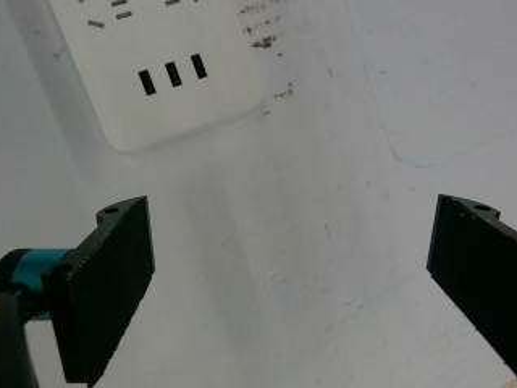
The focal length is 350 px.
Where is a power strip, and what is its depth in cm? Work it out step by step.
Position in the image: (162, 54)
Endpoints: (83, 78), (239, 26)
Apparent span = √((239 - 83)² + (78 - 26)²) = 164 px
Real span ≈ 8.4 cm
Distance from the camera = focal length · real span / apparent span = 350 · 8.4 / 164 = 17.9 cm
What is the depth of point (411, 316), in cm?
25.3
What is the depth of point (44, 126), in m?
0.193
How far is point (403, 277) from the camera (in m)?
0.249
